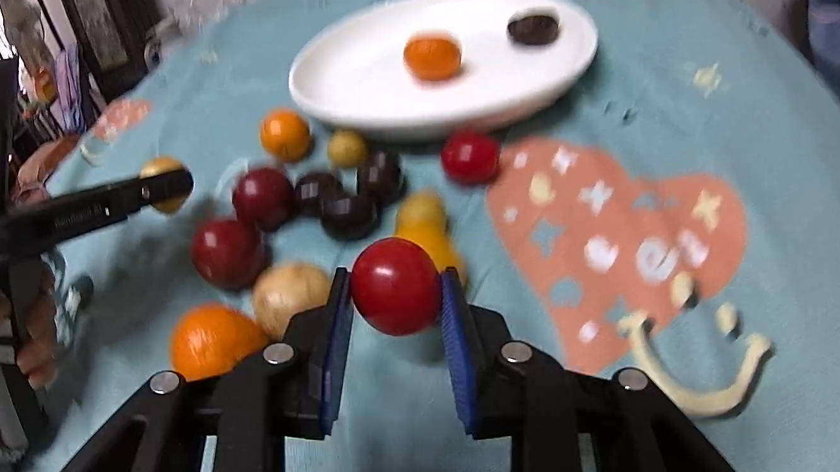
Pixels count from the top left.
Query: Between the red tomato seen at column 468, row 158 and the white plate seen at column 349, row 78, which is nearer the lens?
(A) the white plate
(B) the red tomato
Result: (B) the red tomato
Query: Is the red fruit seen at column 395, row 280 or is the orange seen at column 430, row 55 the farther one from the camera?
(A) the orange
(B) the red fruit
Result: (A) the orange
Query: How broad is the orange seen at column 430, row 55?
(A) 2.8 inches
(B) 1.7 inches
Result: (B) 1.7 inches
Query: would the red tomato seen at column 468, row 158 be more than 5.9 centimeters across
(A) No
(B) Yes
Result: (A) No
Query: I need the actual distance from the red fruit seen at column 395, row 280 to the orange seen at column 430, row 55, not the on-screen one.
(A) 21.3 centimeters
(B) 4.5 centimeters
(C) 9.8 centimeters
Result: (A) 21.3 centimeters
